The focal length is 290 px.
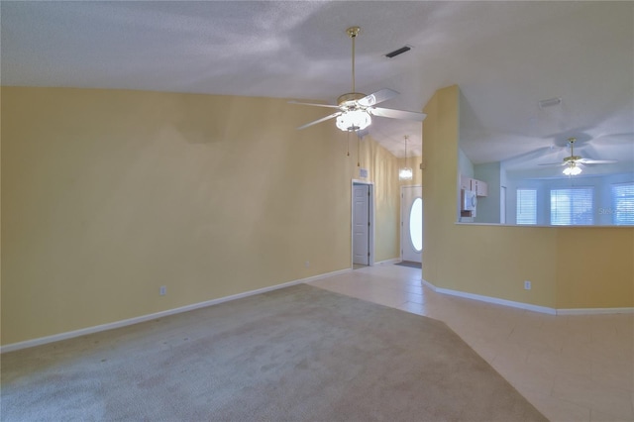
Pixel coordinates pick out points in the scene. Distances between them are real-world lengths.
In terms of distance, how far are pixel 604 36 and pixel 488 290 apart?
333 centimetres

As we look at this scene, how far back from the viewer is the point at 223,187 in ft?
14.4

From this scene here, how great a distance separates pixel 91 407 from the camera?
2059 millimetres

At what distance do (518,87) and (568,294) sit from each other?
2926mm

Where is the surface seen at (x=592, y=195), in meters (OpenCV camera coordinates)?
(7.22, -0.40, 7.64)

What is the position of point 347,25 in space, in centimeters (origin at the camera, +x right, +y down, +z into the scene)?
(28, -175, 275)

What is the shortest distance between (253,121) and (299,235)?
2.16 meters

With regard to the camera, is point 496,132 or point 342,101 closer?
point 342,101

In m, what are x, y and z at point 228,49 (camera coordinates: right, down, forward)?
(-0.86, -1.58, 2.85)

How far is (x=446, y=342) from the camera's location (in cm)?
301

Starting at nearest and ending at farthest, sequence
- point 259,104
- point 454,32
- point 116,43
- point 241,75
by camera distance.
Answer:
point 116,43 < point 454,32 < point 241,75 < point 259,104

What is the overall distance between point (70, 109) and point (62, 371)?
8.59 ft

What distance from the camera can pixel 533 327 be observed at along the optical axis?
339 centimetres

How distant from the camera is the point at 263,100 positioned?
4809 mm

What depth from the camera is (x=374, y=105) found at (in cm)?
290

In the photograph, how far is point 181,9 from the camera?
212 centimetres

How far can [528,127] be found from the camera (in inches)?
212

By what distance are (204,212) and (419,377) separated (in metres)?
3.33

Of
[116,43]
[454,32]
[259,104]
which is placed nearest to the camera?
[116,43]

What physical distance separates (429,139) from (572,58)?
6.81ft

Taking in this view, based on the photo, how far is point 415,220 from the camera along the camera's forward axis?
7.84m

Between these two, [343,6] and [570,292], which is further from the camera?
[570,292]

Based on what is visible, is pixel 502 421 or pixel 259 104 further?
pixel 259 104
